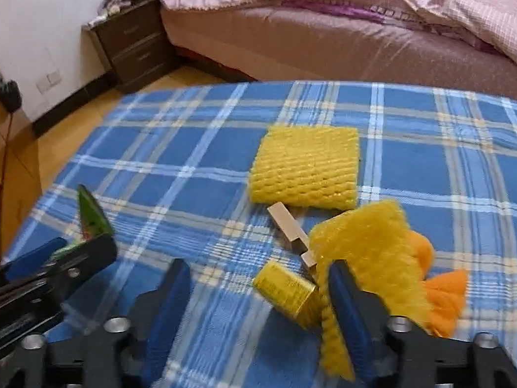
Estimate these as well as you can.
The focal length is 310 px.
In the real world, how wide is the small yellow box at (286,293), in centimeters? Roughly 1.8 cm.
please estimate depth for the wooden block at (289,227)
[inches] The depth is 7.4 in.
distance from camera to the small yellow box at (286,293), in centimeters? It's about 12.6 cm away.
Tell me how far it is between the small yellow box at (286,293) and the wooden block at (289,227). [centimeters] It's about 6.5 cm.
